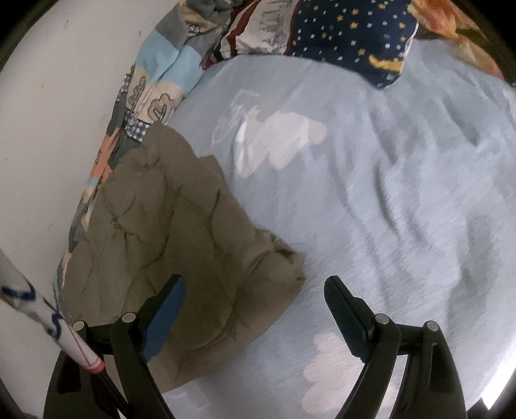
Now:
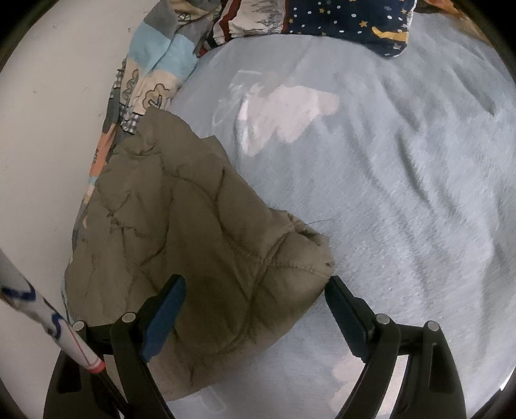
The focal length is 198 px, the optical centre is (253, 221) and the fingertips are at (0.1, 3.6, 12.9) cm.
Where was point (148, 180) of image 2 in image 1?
[150, 192]
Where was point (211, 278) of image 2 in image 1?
[201, 283]
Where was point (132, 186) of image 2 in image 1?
[136, 196]
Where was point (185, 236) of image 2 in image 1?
[182, 246]
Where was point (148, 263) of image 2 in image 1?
[148, 267]
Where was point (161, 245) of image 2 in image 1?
[160, 253]
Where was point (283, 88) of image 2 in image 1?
[278, 114]
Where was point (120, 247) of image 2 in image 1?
[122, 251]
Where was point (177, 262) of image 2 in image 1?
[173, 268]
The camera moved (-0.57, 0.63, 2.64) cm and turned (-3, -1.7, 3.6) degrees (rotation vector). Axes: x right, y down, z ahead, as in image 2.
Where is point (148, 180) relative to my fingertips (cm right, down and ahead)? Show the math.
Same point in image 1: (150, 192)
Lens distortion: too large to triangulate
Depth ≈ 17.5 cm
Right of the camera ≈ -10.6 cm
Down from the camera ≈ -4.1 cm
Offset = (right, down, depth) − fingertips = (-10.6, -4.1, 17.5) − (0.1, 3.6, 12.9) = (-10.7, -7.7, 4.6) cm
Is that point where the fingertips would close? no
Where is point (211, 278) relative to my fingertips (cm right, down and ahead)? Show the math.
Same point in image 1: (201, 283)
Lens distortion: small
Without the rotation = (201, 283) rotated by (3, 1.7, -3.6) degrees = (212, 274)
Disparity in y = 274 − 278 = -4 px, too small to triangulate
Depth ≈ 12.2 cm
Right of the camera ≈ -2.8 cm
Down from the camera ≈ 3.6 cm
Offset = (right, down, depth) − fingertips = (-2.8, 3.6, 12.2) − (0.1, 3.6, 12.9) = (-2.9, 0.0, -0.7) cm
Is that point where the fingertips would close? maybe
